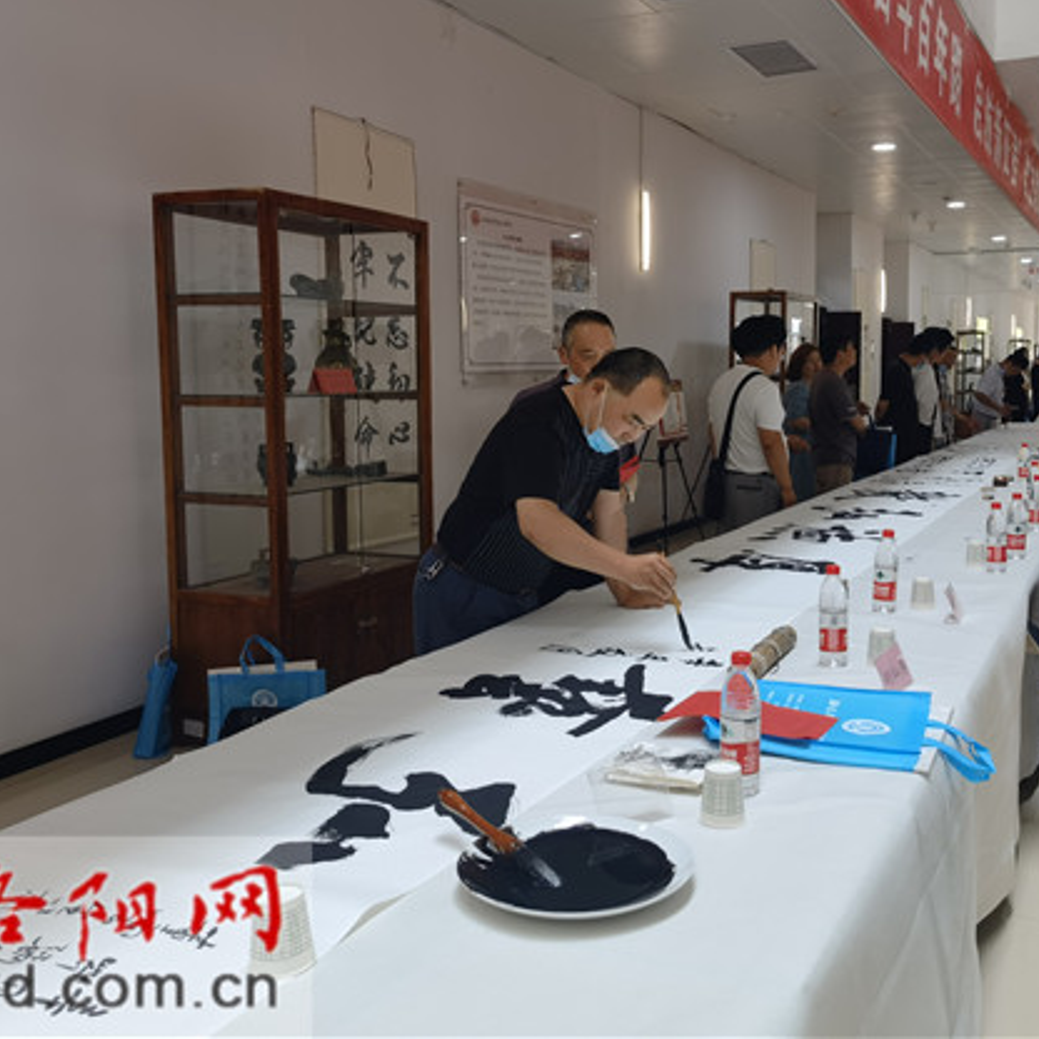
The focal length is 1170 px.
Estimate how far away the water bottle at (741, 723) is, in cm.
188.1
